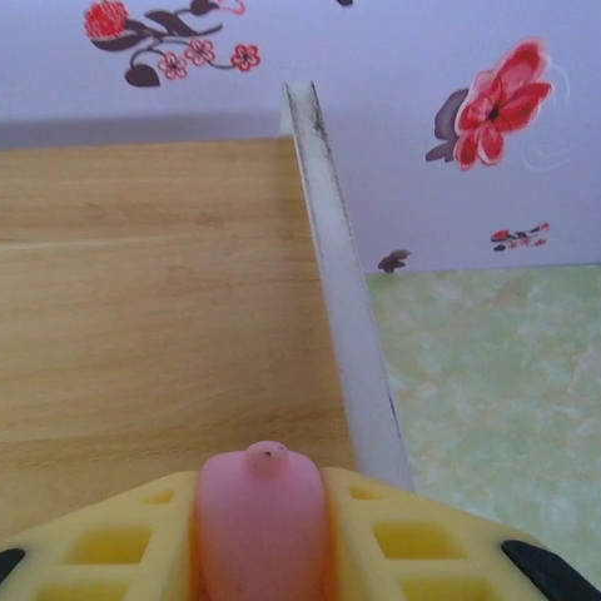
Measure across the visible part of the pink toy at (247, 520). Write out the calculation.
True size: about 2.0 cm
Edges: (197, 520), (328, 520)
Apparent size = 328 - 197 = 131 px
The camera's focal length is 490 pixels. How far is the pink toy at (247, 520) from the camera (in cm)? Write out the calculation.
Depth = focal length * true size / apparent size = 490 * 2.0 / 131 = 7.5 cm
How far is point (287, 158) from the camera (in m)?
0.197
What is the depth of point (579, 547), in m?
0.423
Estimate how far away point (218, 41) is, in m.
0.343
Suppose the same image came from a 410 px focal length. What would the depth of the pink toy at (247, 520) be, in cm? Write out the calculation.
Depth = focal length * true size / apparent size = 410 * 2.0 / 131 = 6.3 cm
